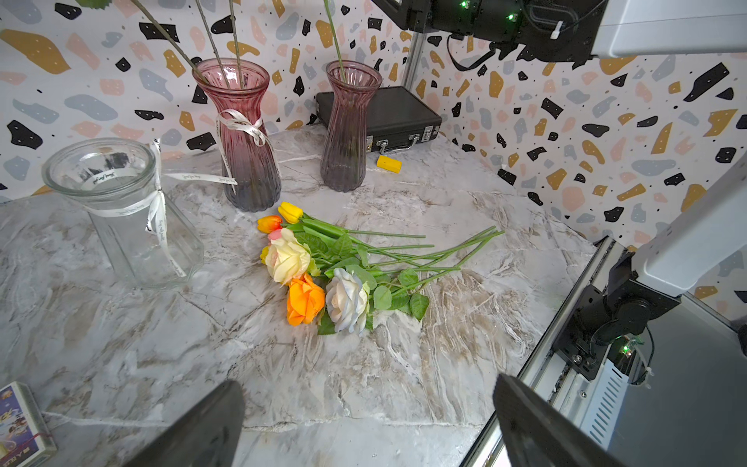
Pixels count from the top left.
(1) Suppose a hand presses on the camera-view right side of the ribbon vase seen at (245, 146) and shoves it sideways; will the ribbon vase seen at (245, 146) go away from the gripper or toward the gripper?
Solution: away from the gripper
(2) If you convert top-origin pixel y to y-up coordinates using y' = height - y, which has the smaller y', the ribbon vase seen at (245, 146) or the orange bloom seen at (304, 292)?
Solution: the orange bloom
